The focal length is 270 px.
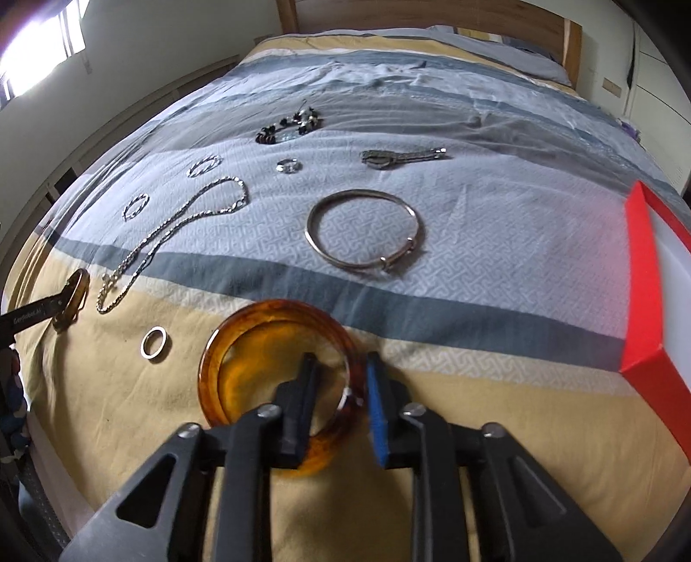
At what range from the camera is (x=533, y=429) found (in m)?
0.082

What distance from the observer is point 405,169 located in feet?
0.631

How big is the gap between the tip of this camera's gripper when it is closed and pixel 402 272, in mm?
56

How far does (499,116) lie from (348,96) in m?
0.224

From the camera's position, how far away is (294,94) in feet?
1.194

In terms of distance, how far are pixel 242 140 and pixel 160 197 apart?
0.383 feet

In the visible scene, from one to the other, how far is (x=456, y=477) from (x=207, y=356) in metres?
0.109

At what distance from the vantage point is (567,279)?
12.0cm

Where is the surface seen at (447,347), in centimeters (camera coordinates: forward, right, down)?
(11.0, 4.7, 2.5)

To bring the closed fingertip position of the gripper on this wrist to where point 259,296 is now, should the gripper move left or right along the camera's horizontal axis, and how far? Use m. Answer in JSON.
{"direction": "left", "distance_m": 0.044}

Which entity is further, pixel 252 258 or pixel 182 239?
pixel 182 239

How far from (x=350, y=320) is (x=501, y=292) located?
0.082m

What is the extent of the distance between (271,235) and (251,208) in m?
0.038

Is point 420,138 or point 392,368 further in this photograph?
point 420,138

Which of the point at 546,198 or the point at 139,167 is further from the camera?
the point at 139,167

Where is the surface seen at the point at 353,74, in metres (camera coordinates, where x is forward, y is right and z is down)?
(0.428, 0.026, -0.462)

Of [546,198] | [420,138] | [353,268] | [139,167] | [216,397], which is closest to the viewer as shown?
[216,397]

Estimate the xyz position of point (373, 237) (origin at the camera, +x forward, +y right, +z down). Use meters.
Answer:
(0.151, 0.018, -0.031)

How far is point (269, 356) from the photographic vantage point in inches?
4.58

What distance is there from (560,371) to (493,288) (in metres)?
0.058

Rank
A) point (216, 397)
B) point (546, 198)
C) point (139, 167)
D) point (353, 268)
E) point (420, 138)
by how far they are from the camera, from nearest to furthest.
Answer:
point (216, 397) → point (353, 268) → point (546, 198) → point (420, 138) → point (139, 167)

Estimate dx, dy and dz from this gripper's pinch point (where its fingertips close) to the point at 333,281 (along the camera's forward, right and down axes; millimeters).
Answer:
(6, -5, -41)

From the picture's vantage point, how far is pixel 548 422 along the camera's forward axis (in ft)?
0.267

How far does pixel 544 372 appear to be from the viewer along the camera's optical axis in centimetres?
9.5

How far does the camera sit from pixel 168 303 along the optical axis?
14.0cm

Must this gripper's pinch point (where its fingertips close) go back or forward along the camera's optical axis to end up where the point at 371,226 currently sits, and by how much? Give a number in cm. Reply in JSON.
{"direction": "forward", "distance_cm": 2.7}

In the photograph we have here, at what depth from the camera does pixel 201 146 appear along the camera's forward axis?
28.0 centimetres
